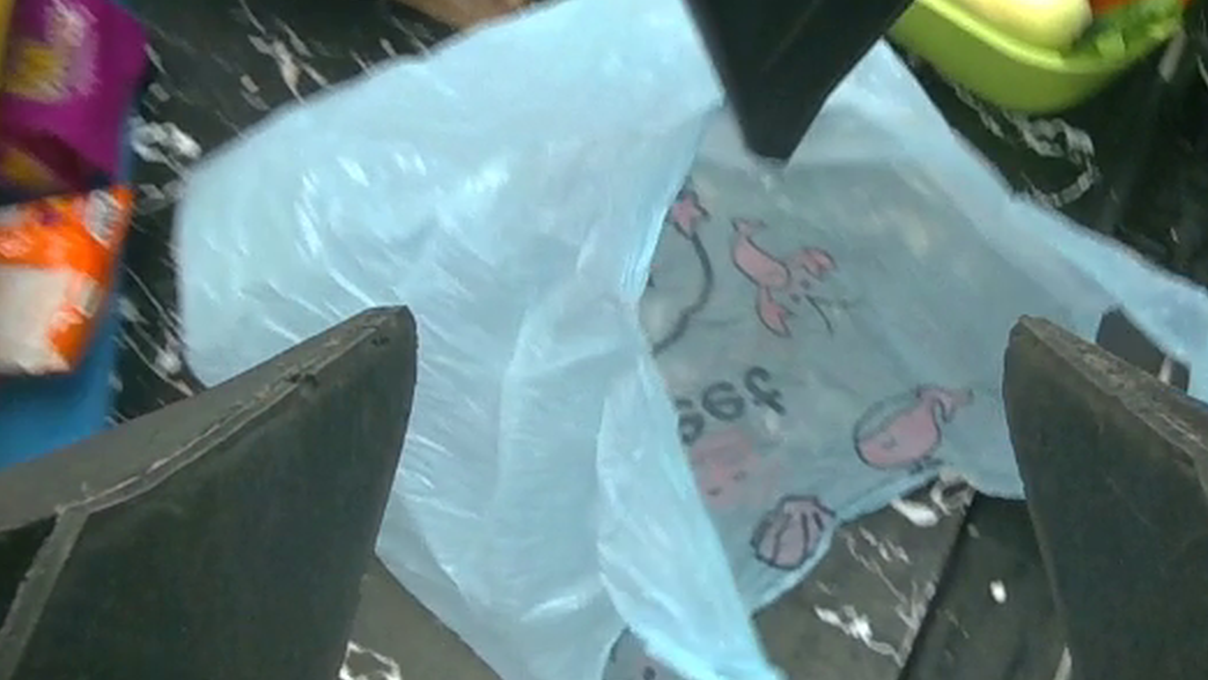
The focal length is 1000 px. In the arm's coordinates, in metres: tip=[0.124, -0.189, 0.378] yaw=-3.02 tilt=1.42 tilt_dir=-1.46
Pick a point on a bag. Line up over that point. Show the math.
Bag: pixel (713, 324)
Spot straight below the gripper: (698, 662)
Offset right in the picture: about 0.006 m
Offset up in the picture: about 0.157 m
Picture right, in the arm's axes = (cos(yaw), sin(yaw)) = (cos(-3.02), sin(-3.02)) = (-0.993, -0.121)
Picture up, in the arm's axes = (-sin(yaw), cos(yaw)) = (0.121, -0.993)
Move = offset right * picture right + offset up * picture up = 0.006 * (-0.993, -0.121) + 0.157 * (0.121, -0.993) = (0.013, -0.157) m
Target = tip + move = (0.124, -0.189) + (0.013, -0.157) = (0.137, -0.346) m
Distance to move = sqrt(0.013^2 + (-0.157)^2) = 0.158 m
Already lined up (within 0.02 m)? 0.158 >= 0.02, so no
